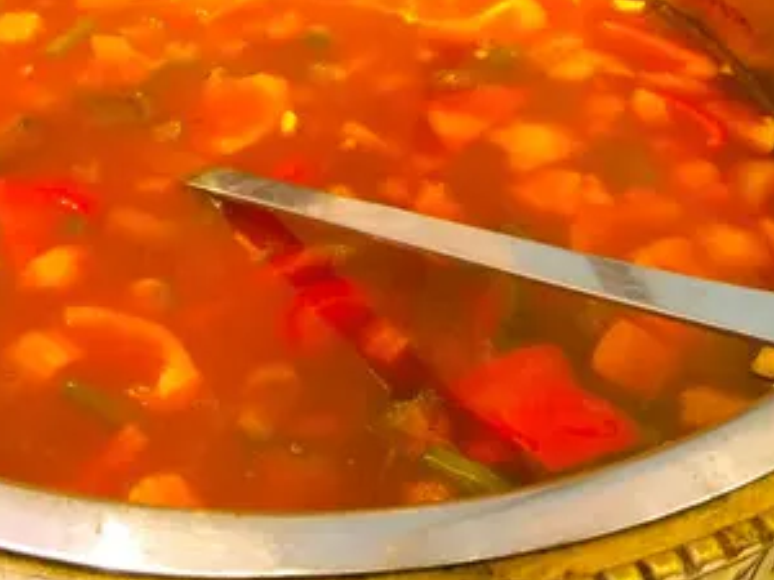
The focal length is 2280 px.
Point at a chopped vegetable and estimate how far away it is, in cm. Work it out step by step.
Pixel: (545, 408)
Endpoints: (468, 375), (628, 447)
Size in pixels = √((628 - 468)² + (447 - 375)²) = 175 px
True size ≈ 4.2 cm
Distance = focal length × true size / size in pixels = 2280 × 4.2 / 175 = 54.7 cm
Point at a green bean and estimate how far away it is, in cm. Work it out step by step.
Pixel: (465, 470)
Endpoints: (421, 454), (509, 488)
Size in pixels = √((509 - 421)² + (488 - 454)²) = 94 px
True size ≈ 2.1 cm
Distance = focal length × true size / size in pixels = 2280 × 2.1 / 94 = 50.9 cm
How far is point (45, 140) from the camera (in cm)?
62.3
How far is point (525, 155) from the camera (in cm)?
62.2
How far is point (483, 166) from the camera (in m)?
0.62
